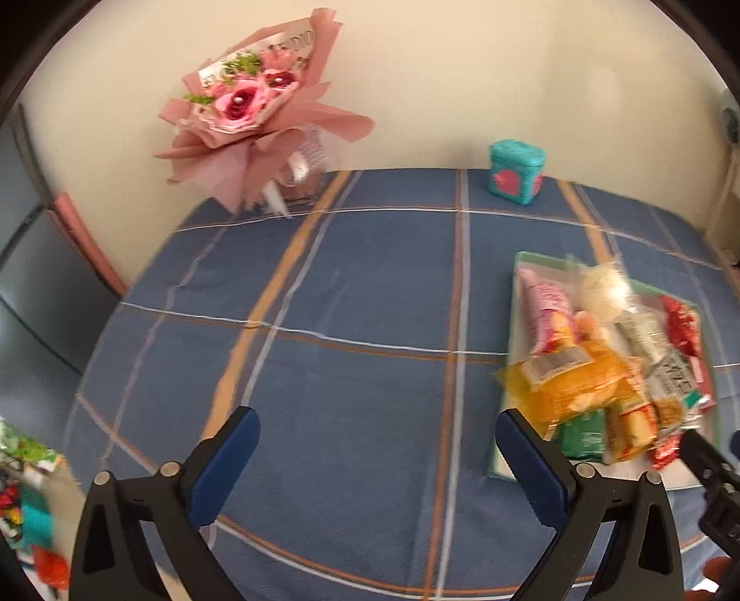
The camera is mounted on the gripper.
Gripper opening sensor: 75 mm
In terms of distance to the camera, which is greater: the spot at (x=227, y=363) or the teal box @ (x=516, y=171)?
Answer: the teal box @ (x=516, y=171)
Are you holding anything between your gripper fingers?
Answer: No, there is nothing between my gripper fingers.
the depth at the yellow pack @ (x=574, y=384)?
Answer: 149 mm
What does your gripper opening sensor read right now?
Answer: 75 mm
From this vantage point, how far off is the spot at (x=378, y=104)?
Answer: 402 mm
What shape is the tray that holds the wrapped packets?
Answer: The tray is rectangular.
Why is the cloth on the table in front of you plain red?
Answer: It isn't; it's blue with stripes.
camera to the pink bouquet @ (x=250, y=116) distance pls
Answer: 258 mm
